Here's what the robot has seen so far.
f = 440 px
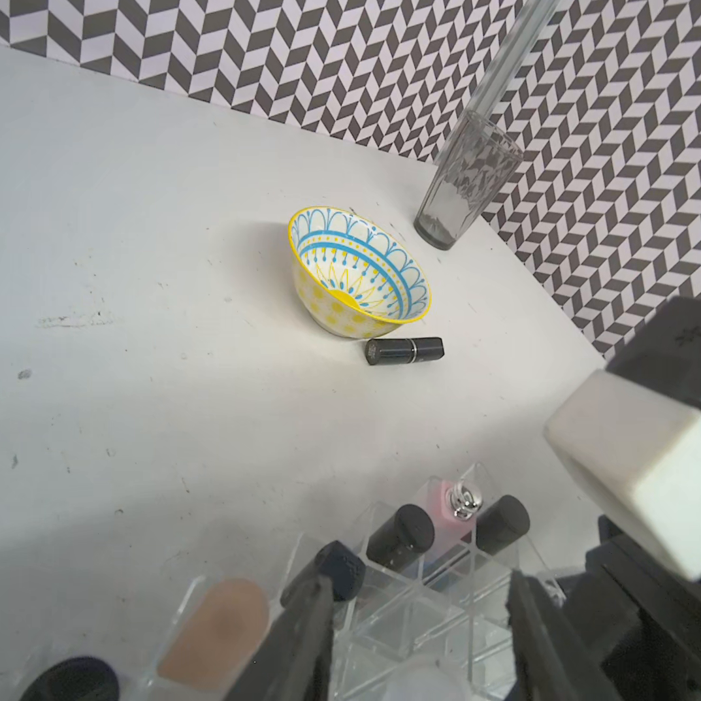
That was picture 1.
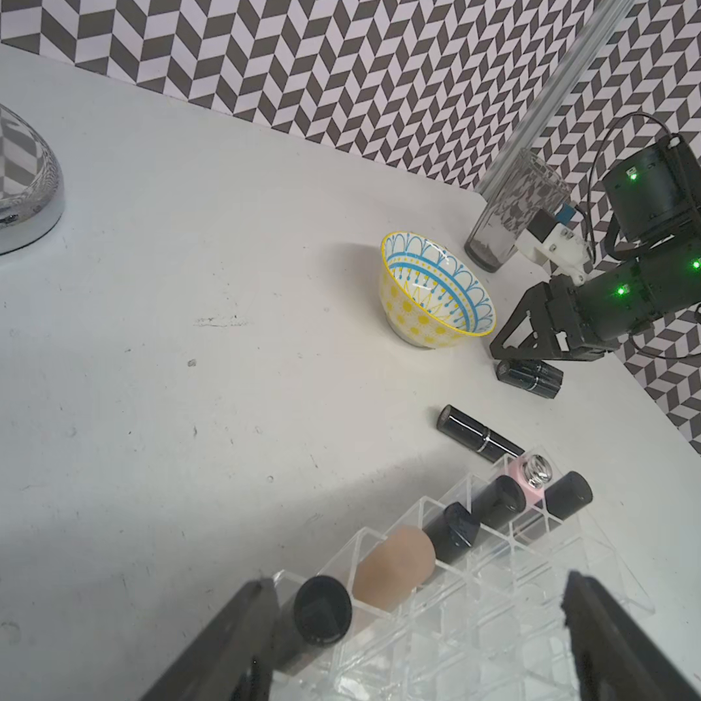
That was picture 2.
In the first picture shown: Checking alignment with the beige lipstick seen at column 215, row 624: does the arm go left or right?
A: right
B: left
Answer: B
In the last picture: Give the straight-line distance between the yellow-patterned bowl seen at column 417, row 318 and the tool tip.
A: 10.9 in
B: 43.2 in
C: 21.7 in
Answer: A
